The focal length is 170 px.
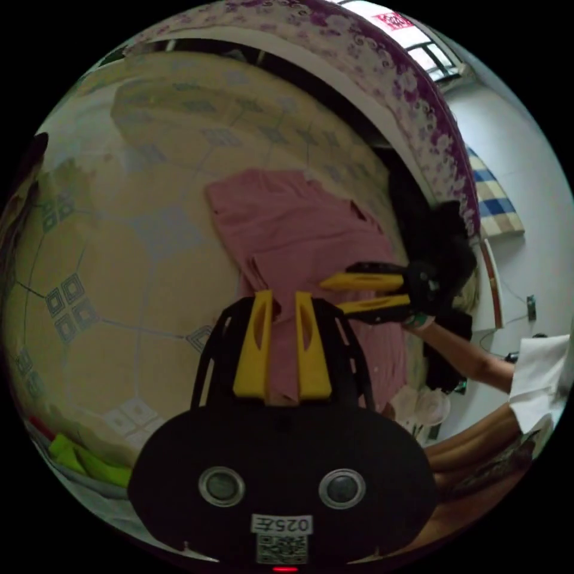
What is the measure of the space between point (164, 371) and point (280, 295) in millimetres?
169

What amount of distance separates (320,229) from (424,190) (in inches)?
35.24

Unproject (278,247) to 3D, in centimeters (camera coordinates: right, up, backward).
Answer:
(-1.8, 6.5, -23.9)

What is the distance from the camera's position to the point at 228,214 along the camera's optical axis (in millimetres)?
201

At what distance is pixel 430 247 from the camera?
24.62 inches

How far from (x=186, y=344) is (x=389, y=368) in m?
0.474

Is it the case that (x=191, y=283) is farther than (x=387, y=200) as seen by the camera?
No

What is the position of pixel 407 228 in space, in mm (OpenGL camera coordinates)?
(572, 311, -670)

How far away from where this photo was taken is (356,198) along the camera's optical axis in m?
0.465

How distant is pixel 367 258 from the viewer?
0.382 metres

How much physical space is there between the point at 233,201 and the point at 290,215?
96 millimetres

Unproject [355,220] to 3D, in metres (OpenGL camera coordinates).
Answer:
(0.164, 0.182, -0.385)

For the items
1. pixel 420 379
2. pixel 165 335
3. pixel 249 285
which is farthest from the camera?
pixel 420 379

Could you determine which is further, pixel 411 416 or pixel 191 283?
pixel 411 416

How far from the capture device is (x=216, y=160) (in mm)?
214

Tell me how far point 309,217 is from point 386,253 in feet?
1.011

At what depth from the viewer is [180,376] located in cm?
14.5

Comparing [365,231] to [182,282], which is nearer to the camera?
[182,282]

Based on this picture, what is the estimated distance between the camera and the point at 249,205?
0.723 feet

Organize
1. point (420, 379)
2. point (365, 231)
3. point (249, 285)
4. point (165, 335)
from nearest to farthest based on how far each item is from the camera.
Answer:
point (165, 335)
point (249, 285)
point (365, 231)
point (420, 379)

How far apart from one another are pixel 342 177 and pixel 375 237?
0.736 feet

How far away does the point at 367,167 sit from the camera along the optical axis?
0.611 meters

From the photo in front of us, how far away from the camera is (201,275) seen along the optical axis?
7.08 inches
